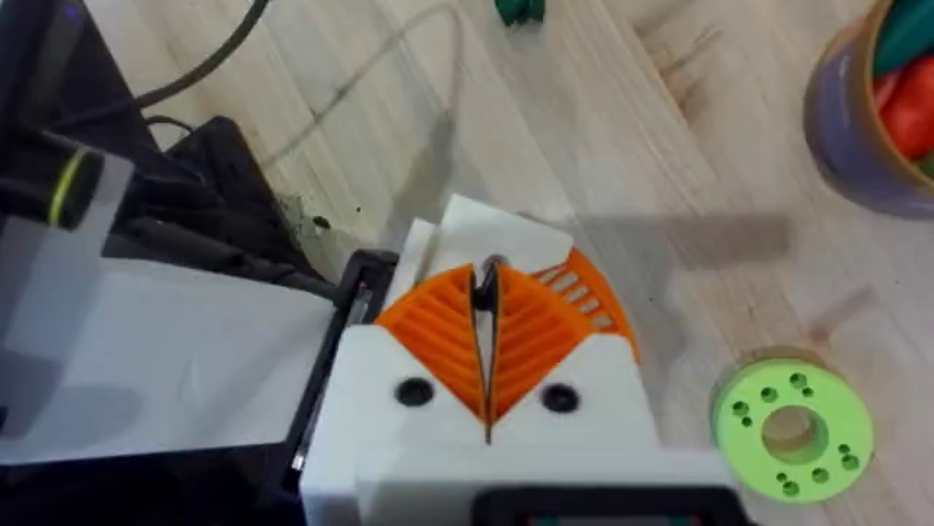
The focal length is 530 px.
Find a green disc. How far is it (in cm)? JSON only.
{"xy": [799, 469], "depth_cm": 33.2}
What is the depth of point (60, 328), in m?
0.134
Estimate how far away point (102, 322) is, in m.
0.141
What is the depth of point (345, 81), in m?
0.399
